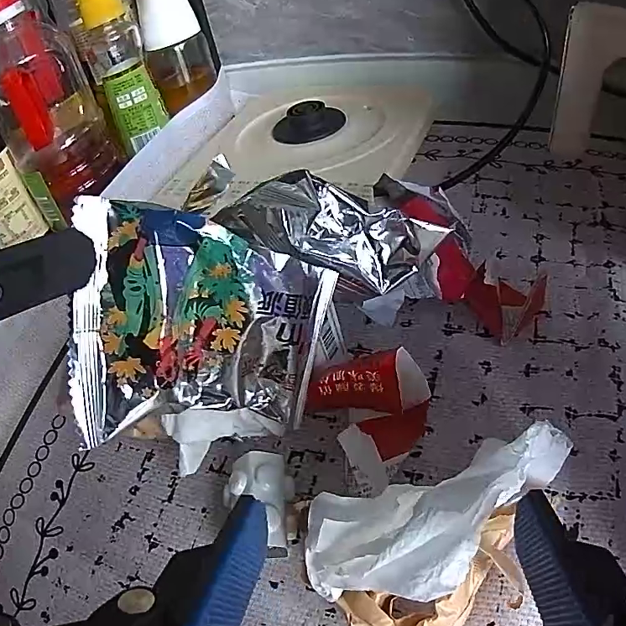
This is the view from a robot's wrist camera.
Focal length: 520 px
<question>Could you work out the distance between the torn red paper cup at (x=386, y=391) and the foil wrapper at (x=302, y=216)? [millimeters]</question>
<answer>The distance is about 80 millimeters.</answer>
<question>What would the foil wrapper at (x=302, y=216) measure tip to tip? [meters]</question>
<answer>Around 0.080 meters long.</answer>
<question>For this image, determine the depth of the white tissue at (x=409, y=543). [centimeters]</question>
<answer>14.4 centimeters, roughly.</answer>
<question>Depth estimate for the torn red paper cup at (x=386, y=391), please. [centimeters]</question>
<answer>The torn red paper cup at (x=386, y=391) sits about 21.9 centimeters away.</answer>
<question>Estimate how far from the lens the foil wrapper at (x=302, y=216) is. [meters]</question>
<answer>It's 0.190 meters away.</answer>
